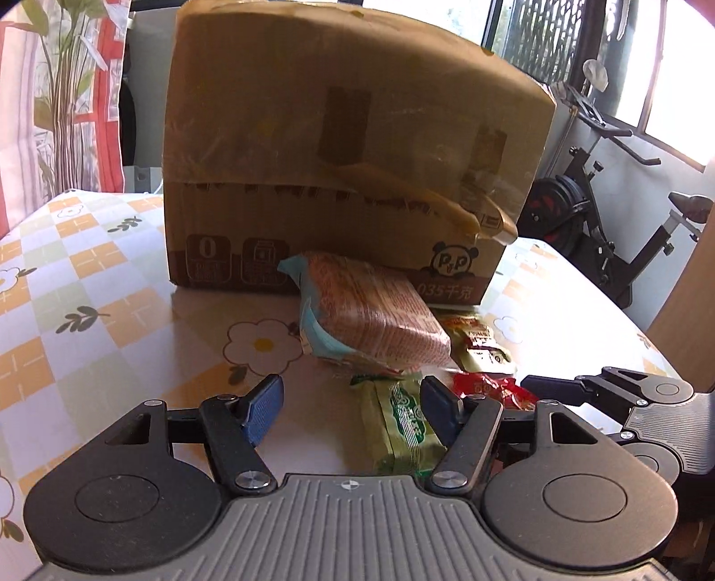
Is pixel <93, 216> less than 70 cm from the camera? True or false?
true
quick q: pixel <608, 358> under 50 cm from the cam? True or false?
true
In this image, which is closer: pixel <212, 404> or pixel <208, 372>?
pixel <212, 404>
